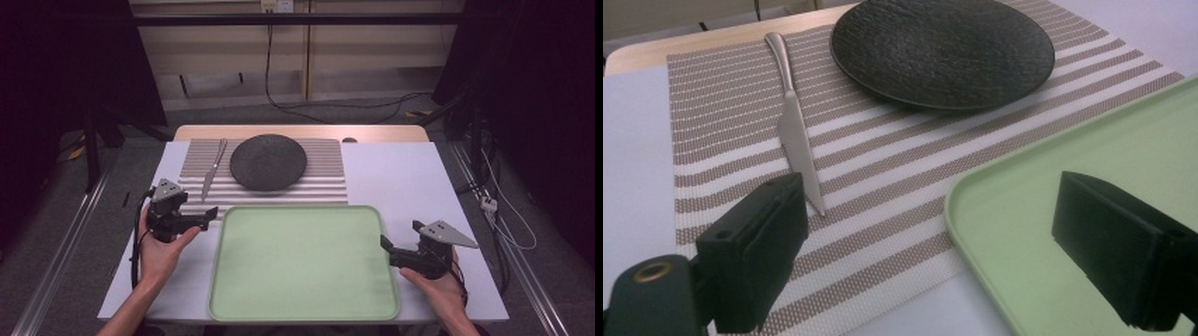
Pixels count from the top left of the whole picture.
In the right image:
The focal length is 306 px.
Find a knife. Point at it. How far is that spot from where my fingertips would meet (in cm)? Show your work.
Where the fingertips would meet: at (926, 188), depth ≈ 11.4 cm
Knife: at (794, 132), depth ≈ 23.4 cm
Ahead = object depth − fingertip depth = 23.4 − 11.4 = 12.0 cm
Right of the fingertips ≈ -9.1 cm
Down from the fingertips ≈ -3.5 cm
Total distance = √(ahead² + right² + down²) = √(12.0² + (-9.1)² + (-3.5)²) = 15.5 cm
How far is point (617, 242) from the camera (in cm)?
17.8
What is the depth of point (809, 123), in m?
0.243
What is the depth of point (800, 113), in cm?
24.5
